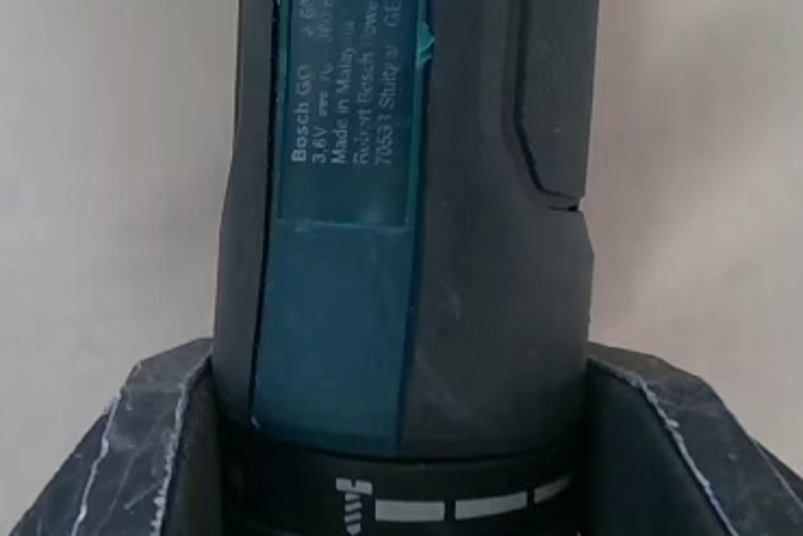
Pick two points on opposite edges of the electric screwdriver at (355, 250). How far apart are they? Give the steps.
Actual span ≈ 3.5 cm
Opposite edges: (221, 243), (591, 263)
Span in the image = √((591 − 221)² + (263 − 243)²) = 371 px
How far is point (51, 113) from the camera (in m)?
0.115
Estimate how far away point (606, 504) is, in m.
0.082
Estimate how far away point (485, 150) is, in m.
0.072
